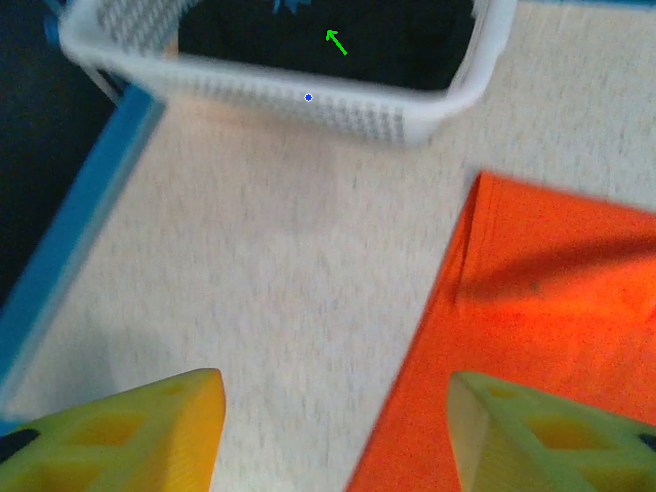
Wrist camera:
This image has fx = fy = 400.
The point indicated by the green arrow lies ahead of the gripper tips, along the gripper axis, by 32 centimetres.
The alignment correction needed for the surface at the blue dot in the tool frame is 2 centimetres to the left and 4 centimetres up.
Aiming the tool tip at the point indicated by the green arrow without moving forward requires 1 centimetre to the left and 8 centimetres up.
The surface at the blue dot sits 28 centimetres from the camera.
